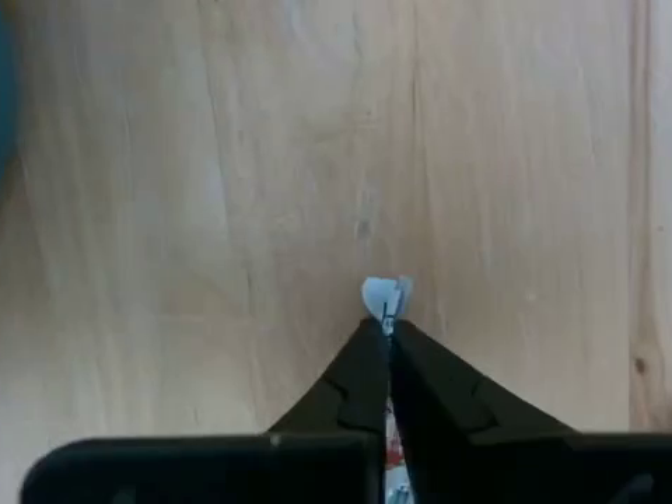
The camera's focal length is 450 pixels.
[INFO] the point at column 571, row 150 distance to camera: 3.7 in
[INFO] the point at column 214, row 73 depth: 3.5 in
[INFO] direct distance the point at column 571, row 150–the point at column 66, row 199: 4.2 in
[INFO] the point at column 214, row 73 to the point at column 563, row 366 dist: 3.9 in
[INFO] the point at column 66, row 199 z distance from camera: 3.7 in
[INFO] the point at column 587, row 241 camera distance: 3.8 in
